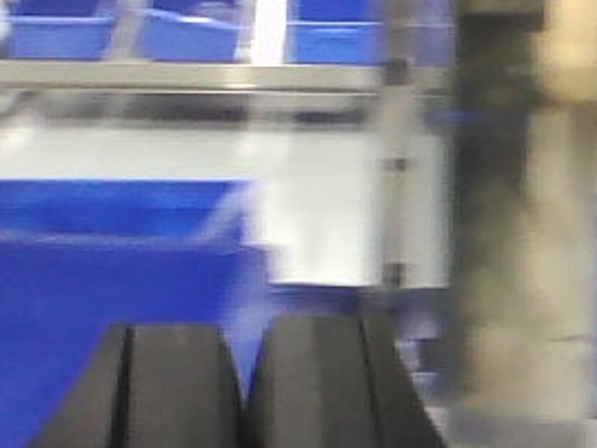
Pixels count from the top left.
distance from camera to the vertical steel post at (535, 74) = 246 millimetres
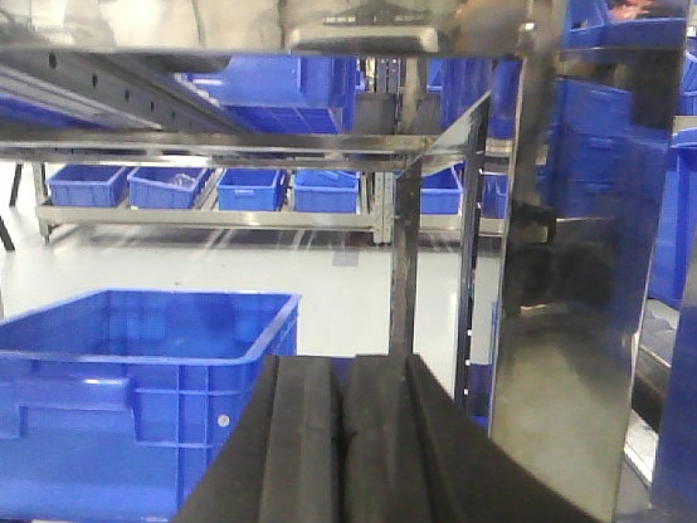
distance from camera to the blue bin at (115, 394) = 573 millimetres
